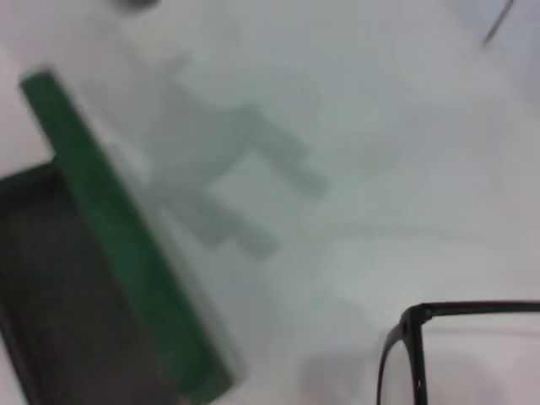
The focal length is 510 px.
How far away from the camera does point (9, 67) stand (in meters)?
0.34

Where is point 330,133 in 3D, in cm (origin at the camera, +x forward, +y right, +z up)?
(35.5, 3.8, 4.9)

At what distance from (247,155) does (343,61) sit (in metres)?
0.12

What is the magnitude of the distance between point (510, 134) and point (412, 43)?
0.10 meters

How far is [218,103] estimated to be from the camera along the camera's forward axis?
13.79 inches

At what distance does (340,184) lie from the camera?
0.34 metres

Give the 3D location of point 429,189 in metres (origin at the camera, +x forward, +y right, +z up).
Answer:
(0.342, 0.102, 0.010)

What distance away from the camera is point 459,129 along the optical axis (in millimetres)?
369

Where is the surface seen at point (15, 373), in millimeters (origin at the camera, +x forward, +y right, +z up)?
(255, -128, -84)

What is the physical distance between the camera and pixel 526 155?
367mm

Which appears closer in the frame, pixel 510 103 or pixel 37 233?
pixel 37 233

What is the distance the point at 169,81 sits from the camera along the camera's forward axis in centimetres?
35.1

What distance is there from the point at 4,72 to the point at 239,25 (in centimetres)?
16.6

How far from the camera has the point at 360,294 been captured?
0.30m

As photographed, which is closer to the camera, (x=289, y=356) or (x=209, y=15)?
(x=289, y=356)

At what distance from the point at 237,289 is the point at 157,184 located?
0.08 m

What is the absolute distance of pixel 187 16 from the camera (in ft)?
1.26

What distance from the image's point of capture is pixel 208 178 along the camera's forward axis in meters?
0.32

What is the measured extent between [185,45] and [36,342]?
221 millimetres

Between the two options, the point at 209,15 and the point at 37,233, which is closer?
the point at 37,233

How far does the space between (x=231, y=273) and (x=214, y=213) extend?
0.130ft
